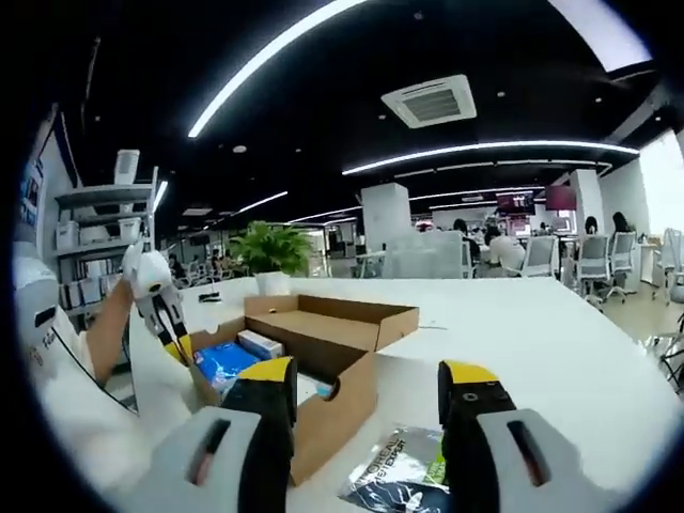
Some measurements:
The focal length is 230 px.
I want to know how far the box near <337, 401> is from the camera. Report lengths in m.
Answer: approximately 0.18 m
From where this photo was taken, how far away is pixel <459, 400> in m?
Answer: approximately 0.07 m
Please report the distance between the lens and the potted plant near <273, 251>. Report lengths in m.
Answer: approximately 0.86 m
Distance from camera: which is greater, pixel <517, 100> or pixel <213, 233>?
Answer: pixel <213, 233>
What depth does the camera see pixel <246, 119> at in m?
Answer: approximately 2.20 m
